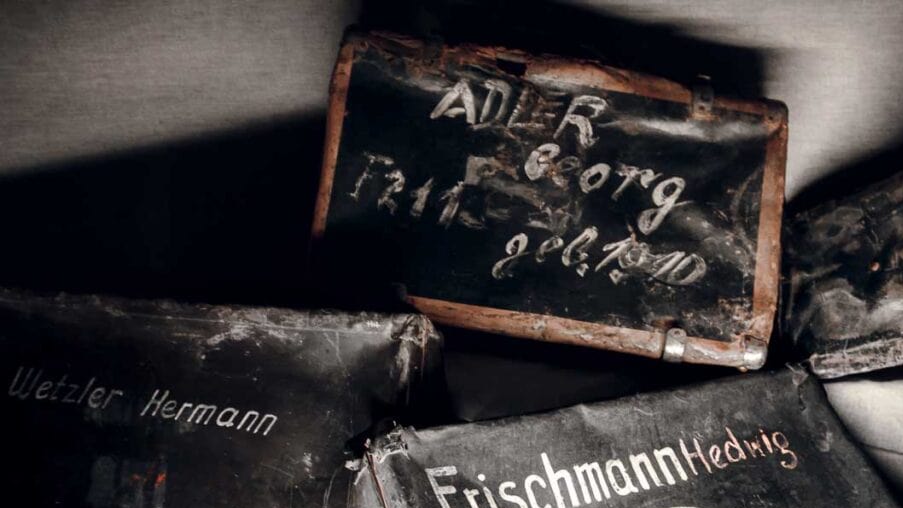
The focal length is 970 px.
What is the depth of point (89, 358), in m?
1.183
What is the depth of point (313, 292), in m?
1.264
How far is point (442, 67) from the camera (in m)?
1.264
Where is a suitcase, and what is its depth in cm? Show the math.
Location: (554, 198)
Edge pixels: (329, 144), (775, 251)
Span in pixels = sqrt((775 - 329)**2 + (251 - 144)**2) = 459 px
Actual span ~ 60.0 cm
Distance = focal length * actual span / span in pixels = 970 * 60.0 / 459 = 126.8 cm
